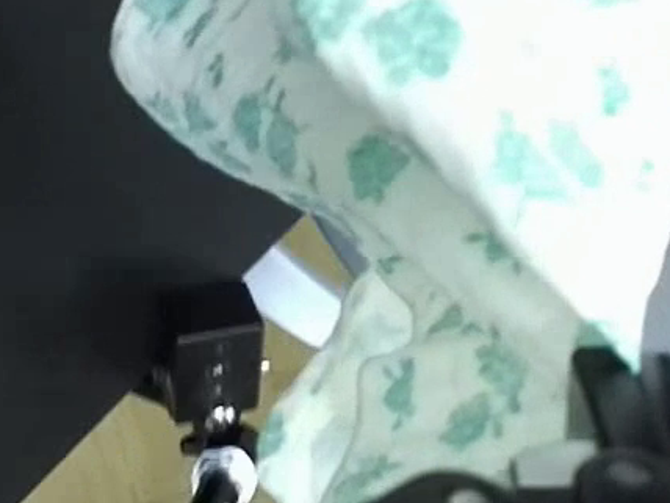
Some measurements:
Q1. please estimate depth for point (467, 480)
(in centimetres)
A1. It's about 12.1cm away.

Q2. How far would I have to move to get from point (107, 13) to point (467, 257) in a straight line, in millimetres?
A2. Somewhere around 330mm.

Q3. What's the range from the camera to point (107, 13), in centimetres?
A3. I'd say 46.7cm.

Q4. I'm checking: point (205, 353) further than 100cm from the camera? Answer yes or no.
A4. no

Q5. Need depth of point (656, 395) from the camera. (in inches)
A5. I'd say 5.8in.

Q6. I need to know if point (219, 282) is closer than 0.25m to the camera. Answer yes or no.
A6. no

